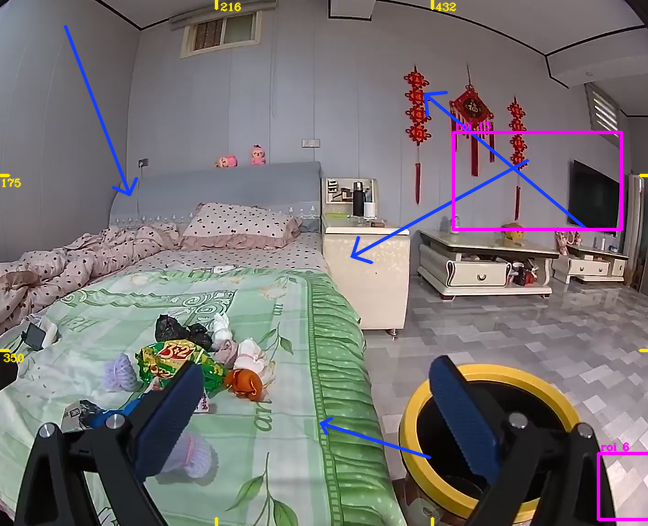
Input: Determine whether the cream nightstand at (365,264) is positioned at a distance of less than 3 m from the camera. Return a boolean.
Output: True
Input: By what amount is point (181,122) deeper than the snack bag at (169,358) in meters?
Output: 1.85
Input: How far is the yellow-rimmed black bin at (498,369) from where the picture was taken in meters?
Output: 0.37
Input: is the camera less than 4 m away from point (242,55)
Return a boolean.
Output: True
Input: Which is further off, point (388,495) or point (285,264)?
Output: point (285,264)
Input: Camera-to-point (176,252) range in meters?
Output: 1.65
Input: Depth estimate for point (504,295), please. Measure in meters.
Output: 2.14
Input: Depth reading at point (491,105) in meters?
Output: 2.26
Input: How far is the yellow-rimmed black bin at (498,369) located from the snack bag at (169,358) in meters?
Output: 0.56
